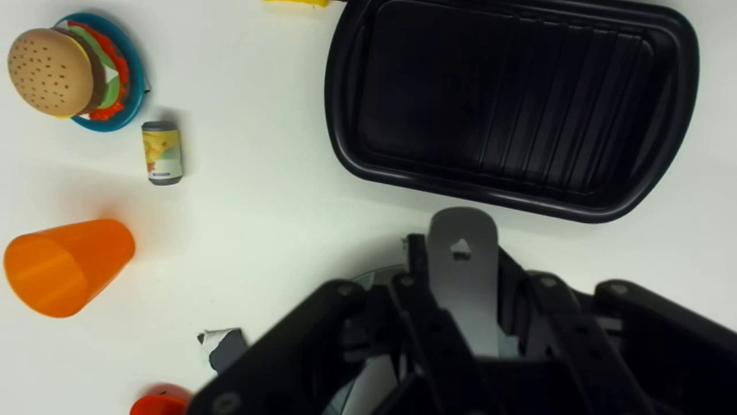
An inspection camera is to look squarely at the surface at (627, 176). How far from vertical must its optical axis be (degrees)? 68
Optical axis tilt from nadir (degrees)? 20
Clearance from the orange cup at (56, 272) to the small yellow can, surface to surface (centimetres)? 7.5
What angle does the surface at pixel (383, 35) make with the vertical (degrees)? 89
